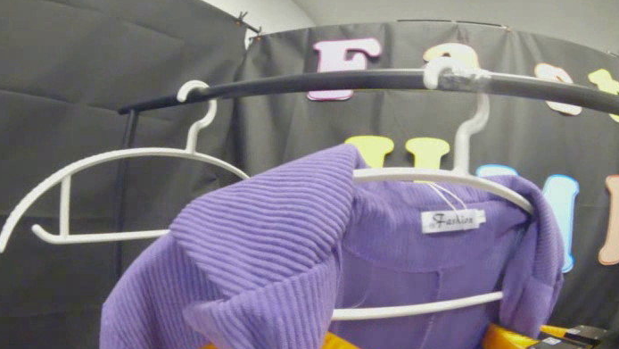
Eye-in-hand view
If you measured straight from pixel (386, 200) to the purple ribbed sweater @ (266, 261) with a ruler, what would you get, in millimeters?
Around 102 millimetres
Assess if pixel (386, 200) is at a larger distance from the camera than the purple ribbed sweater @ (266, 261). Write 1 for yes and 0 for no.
1
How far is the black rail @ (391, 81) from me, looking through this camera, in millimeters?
Around 220 millimetres
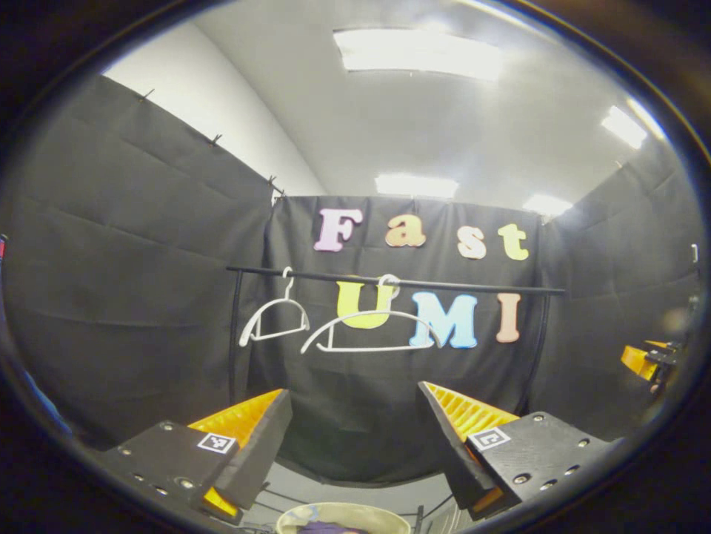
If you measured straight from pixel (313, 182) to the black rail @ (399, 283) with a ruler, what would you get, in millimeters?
Around 2523 millimetres
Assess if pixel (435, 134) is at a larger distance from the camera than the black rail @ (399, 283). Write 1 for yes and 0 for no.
1
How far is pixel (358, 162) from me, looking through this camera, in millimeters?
Around 2653 millimetres
